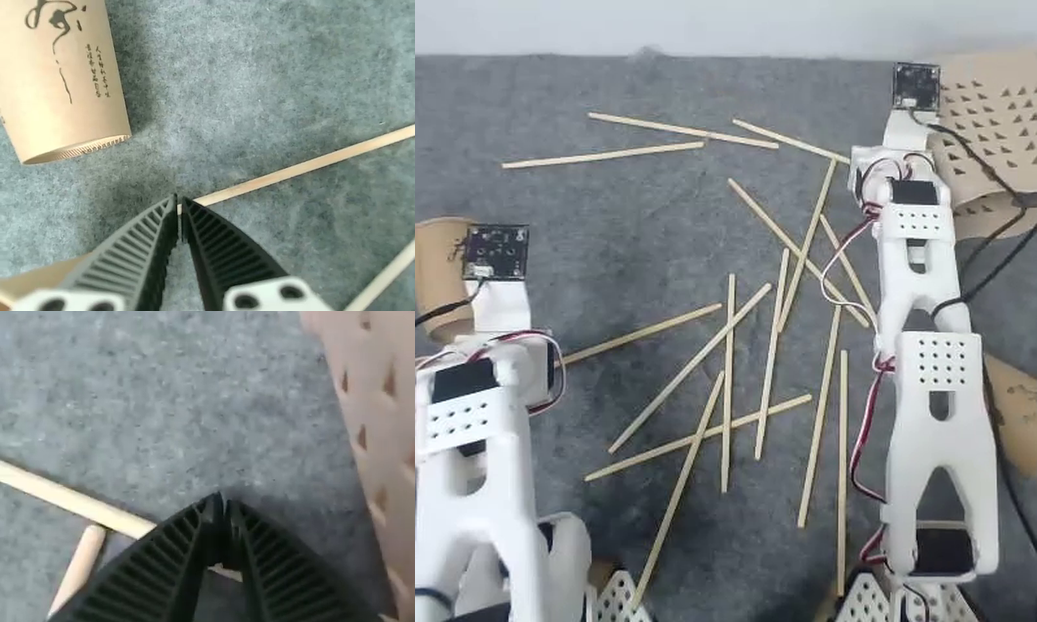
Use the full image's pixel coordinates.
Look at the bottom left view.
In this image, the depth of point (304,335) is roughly 15 centimetres.
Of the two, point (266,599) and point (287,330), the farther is point (287,330).
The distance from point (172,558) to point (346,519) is 5 centimetres.
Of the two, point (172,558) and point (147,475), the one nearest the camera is point (172,558).
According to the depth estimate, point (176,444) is 14 centimetres from the camera.
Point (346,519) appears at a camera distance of 12 centimetres.
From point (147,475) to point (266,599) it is 6 centimetres.
